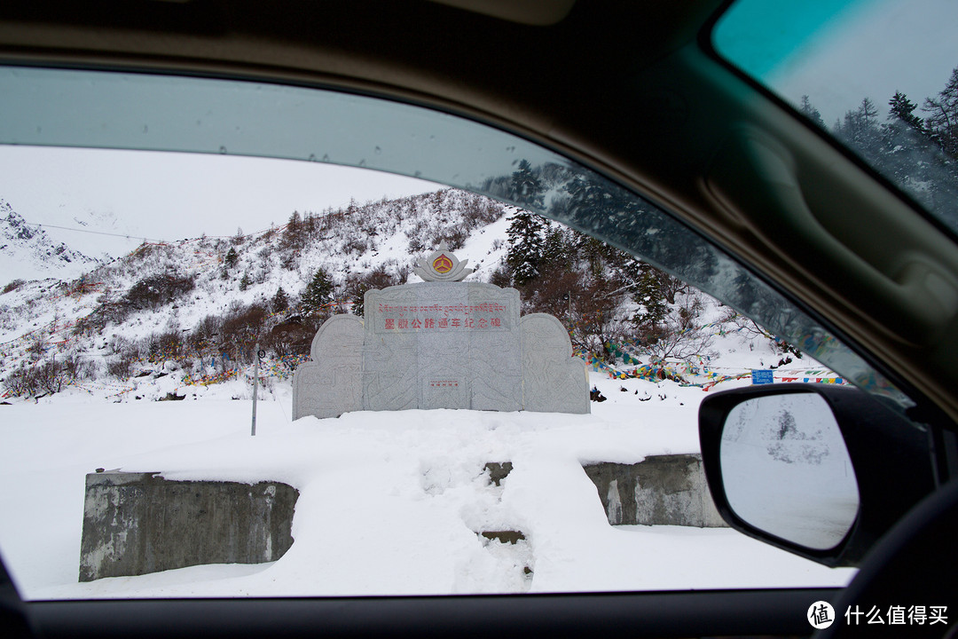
Input: For a two-finger grasp, how wide is the mirror glass seen at 789,469? Tell me briefly.
Output: It measures about 19.7 centimetres.
Input: For a two-finger grasp, how wide is the mirror housing seen at 865,454? Tell me briefly.
Output: Something like 23.7 centimetres.
Input: Q: distance between the mirror housing seen at 865,454 and the mirror glass seen at 789,469? Tell me briefly.
Output: My estimate is 13.1 centimetres.
